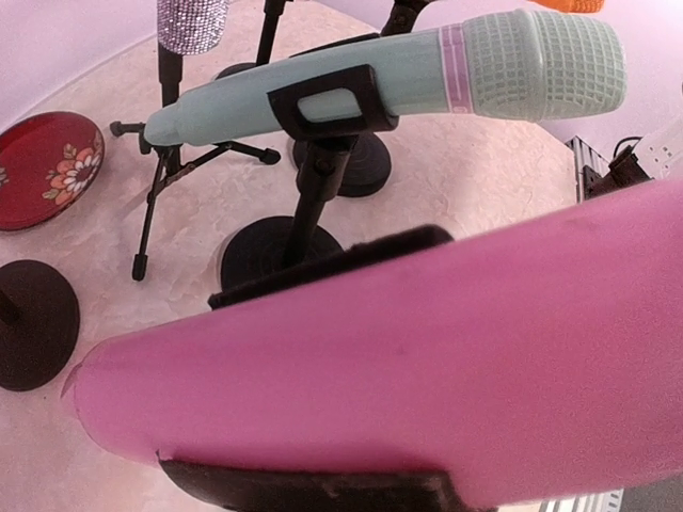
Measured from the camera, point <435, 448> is 4 cm away.
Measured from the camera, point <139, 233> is 30 cm away.
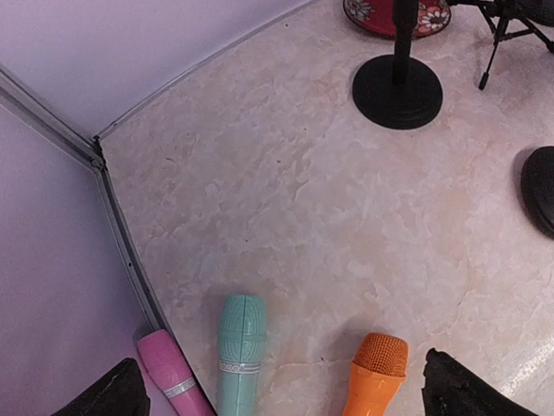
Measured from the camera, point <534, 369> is 23 cm away.
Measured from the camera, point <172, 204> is 38 cm away.
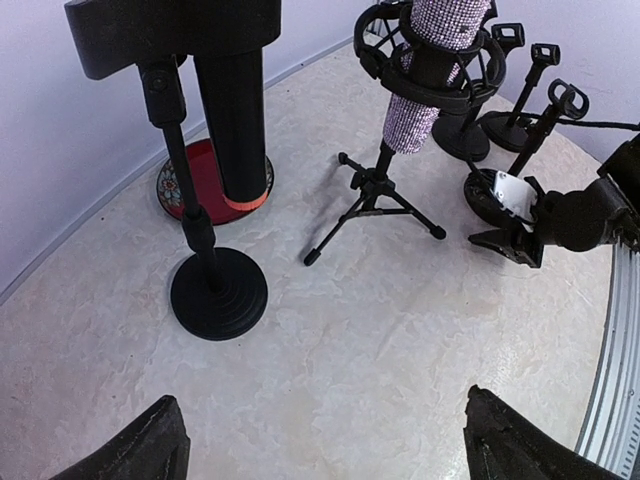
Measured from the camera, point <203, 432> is 30 cm away.
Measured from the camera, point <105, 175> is 44 cm away.
